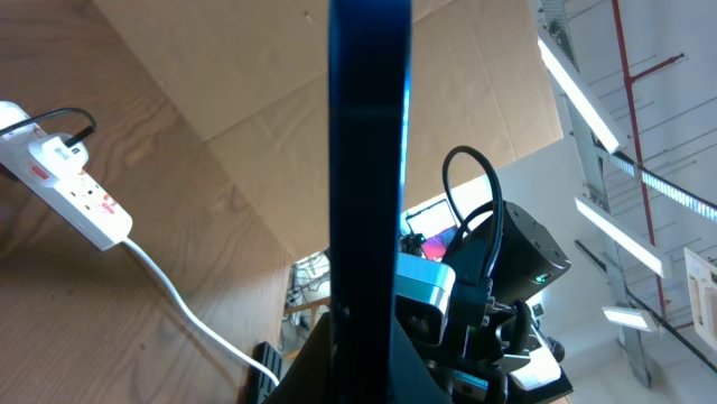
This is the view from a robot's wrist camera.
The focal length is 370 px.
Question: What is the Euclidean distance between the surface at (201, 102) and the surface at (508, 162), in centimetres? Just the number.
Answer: 76.6

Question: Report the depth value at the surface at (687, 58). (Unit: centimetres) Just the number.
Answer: 294.6

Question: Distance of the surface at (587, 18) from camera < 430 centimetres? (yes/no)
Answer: Yes.

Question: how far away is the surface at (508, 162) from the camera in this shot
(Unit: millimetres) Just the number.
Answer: 937

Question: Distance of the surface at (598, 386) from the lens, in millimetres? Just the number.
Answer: 4520

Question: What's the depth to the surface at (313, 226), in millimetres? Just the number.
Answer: 1016

